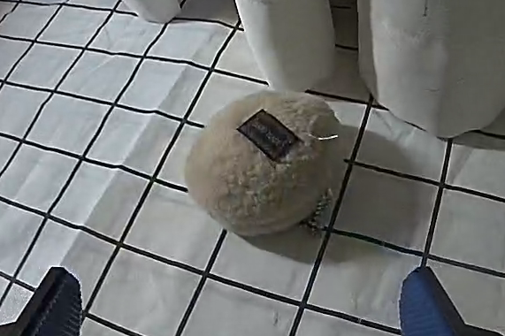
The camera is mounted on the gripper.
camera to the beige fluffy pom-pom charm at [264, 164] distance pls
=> About 23.2 centimetres from the camera.
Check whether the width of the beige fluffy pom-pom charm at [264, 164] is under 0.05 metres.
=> No.
